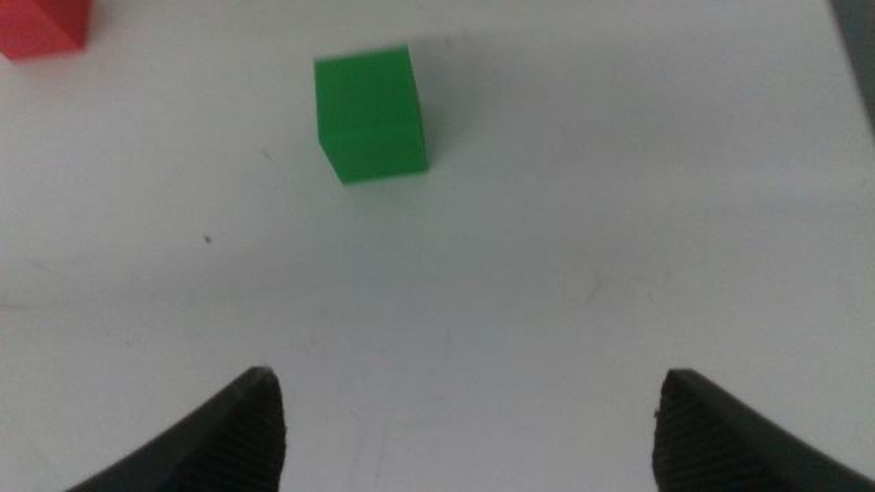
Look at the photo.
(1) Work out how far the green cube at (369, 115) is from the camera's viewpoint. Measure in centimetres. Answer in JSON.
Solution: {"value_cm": 31.9}
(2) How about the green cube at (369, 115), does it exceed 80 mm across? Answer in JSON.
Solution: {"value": false}
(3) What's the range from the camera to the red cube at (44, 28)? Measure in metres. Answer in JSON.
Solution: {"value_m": 0.385}
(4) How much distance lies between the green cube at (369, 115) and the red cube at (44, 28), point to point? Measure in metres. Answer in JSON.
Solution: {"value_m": 0.230}
